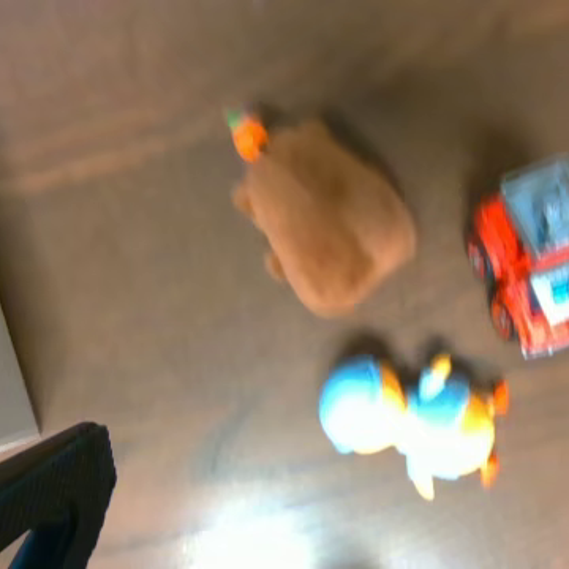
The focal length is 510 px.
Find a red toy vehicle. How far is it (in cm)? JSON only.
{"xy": [535, 236], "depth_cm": 27.2}
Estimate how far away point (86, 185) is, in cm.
35.7
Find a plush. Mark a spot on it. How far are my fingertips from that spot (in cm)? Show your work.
Where the fingertips would meet: pixel (348, 470), depth: about 9.5 cm
Plush: pixel (324, 206), depth: about 27.3 cm
Ahead = object depth - fingertip depth = 27.3 - 9.5 = 17.8 cm
Right of the fingertips: about -1.3 cm
Down from the fingertips: about -7.5 cm
Total distance = sqrt(ahead^2 + right^2 + down^2) = sqrt(17.8^2 + (-1.3)^2 + (-7.5)^2) = 19.4 cm
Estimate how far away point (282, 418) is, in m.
0.338
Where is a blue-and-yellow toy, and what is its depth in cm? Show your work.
Position in the image: (433, 421)
Edge pixels: (330, 377), (495, 454)
Apparent size = sqrt((495 - 330)^2 + (454 - 377)^2) = 182 px
True size: about 10.7 cm
Depth = focal length * true size / apparent size = 510 * 10.7 / 182 = 30.0 cm
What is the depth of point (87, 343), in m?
0.346
